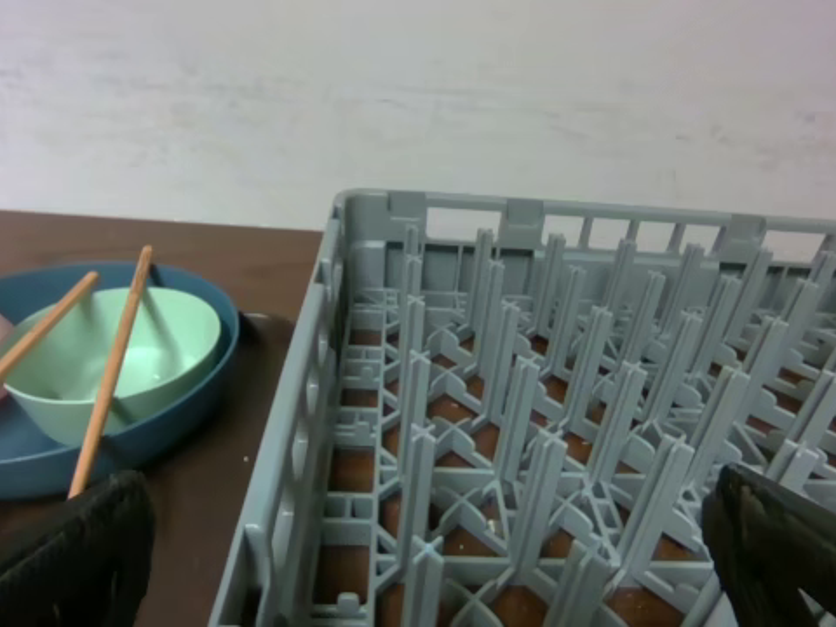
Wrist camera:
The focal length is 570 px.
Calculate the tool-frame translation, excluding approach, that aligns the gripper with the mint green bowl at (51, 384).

You'd move 8.8 inches left and 4.3 inches down.

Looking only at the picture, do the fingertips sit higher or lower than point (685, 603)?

The fingertips are higher in the picture.

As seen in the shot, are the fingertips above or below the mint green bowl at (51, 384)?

The fingertips appear below the mint green bowl at (51, 384) in the shot.

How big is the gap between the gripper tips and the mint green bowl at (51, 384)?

I'd put it at 13.0 inches.

